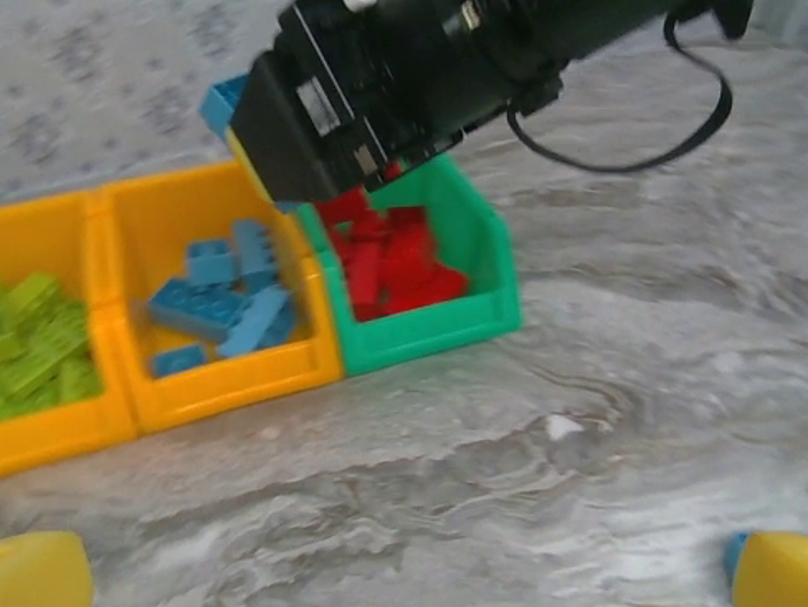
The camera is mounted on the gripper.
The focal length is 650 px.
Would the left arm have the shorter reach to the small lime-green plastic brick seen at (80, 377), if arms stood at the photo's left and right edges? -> yes
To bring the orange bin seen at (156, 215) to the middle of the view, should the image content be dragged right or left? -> right
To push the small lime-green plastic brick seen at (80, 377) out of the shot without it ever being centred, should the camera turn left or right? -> right
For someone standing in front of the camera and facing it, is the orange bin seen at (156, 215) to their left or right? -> right
